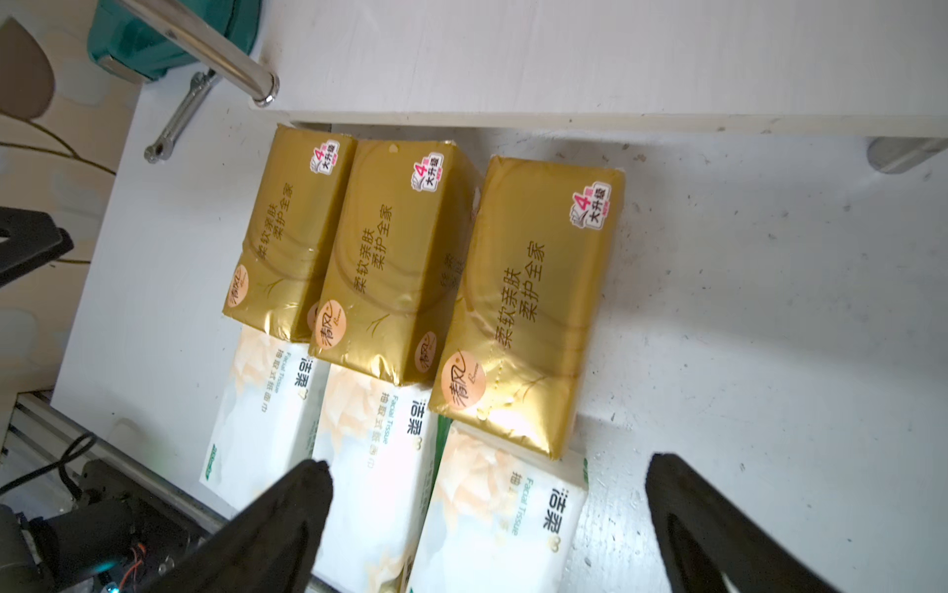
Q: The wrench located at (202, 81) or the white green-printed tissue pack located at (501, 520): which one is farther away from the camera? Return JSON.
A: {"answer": "wrench"}
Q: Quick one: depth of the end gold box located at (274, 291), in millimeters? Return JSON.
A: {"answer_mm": 248}
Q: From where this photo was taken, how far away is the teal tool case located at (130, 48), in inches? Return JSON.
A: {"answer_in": 16.2}
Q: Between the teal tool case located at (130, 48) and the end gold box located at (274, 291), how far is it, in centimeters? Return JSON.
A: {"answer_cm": 42.9}
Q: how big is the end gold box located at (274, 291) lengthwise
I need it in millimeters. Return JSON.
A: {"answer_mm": 146}
